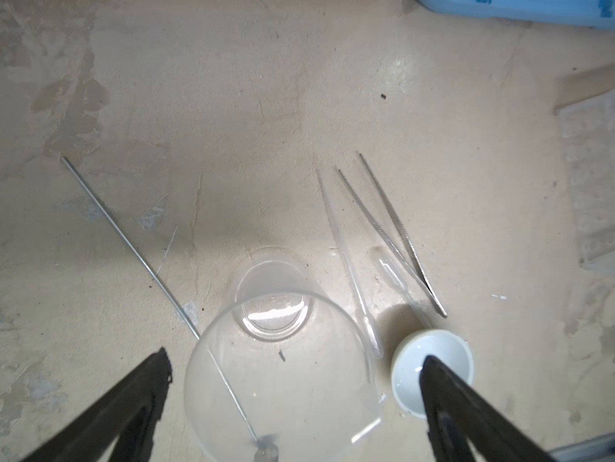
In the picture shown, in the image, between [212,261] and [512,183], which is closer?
[212,261]

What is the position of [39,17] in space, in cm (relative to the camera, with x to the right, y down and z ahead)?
(-17.5, -13.0, 15.4)

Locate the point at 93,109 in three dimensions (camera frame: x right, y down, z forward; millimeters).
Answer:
(-145, -77, 165)

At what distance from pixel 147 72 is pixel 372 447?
1.049ft

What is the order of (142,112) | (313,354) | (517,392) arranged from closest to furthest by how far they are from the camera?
(142,112), (313,354), (517,392)

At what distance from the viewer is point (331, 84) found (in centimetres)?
19.1

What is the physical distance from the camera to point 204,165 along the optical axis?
0.591 ft

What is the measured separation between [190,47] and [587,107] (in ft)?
1.054

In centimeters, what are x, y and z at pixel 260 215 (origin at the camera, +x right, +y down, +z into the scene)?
(-3.5, -1.1, 19.0)

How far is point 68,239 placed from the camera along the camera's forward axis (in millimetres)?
169

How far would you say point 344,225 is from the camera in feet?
0.662

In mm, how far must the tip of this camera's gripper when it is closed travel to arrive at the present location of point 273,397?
132

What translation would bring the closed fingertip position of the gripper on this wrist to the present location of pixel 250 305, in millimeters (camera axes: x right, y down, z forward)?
(-38, 4, 99)

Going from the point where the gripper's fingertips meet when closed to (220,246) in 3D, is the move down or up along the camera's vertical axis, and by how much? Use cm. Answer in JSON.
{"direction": "up", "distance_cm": 3.8}

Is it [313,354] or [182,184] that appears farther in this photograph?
[313,354]

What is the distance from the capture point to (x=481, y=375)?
0.235 meters

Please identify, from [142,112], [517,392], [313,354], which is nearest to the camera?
[142,112]

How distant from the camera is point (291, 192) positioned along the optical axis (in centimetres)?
19.2

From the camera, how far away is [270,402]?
0.667 feet

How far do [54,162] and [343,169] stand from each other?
200mm

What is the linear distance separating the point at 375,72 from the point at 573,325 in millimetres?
272

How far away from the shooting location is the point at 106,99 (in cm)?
16.6

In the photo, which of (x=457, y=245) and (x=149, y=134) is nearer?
(x=149, y=134)

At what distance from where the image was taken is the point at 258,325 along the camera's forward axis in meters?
0.197

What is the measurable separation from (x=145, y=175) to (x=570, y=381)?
39.4cm

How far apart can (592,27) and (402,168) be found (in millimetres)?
199

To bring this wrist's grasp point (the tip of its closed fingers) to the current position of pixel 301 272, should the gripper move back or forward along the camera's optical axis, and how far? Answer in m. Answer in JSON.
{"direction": "forward", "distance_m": 0.104}
